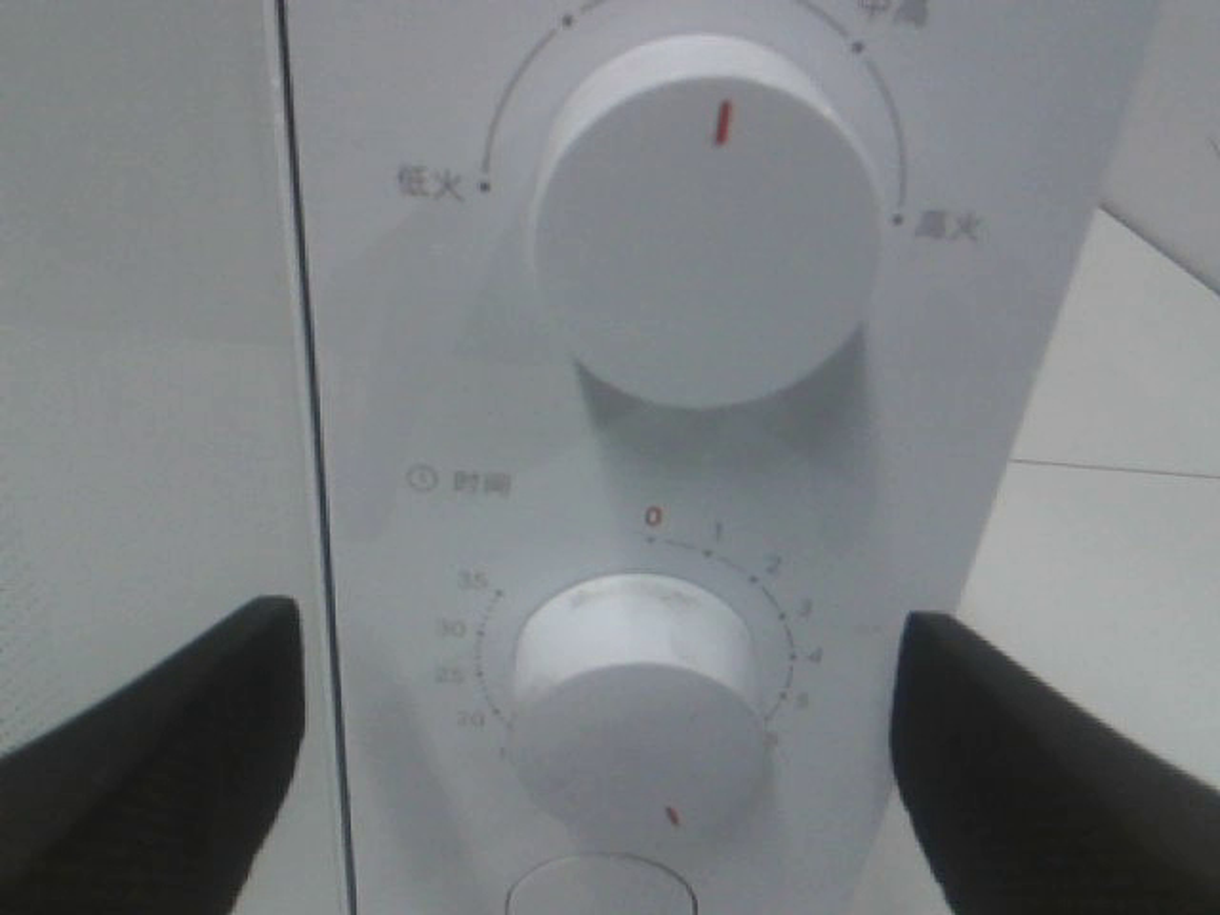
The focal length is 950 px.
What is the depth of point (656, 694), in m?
0.126
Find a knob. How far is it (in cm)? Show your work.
Position in the image: (706, 210)
Edges: (664, 402), (749, 42)
Apparent span = sqrt((749 - 664)**2 + (402 - 42)**2) = 370 px
Physical span ~ 3.9 cm
Distance = focal length * physical span / apparent span = 950 * 3.9 / 370 = 10.0 cm
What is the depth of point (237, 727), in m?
0.096
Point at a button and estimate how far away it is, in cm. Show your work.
Position in the image: (586, 885)
Edges: (515, 884), (687, 884)
Apparent span = 687 - 515 = 172 px
Physical span ~ 3.0 cm
Distance = focal length * physical span / apparent span = 950 * 3.0 / 172 = 16.6 cm
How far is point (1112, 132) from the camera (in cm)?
10.8
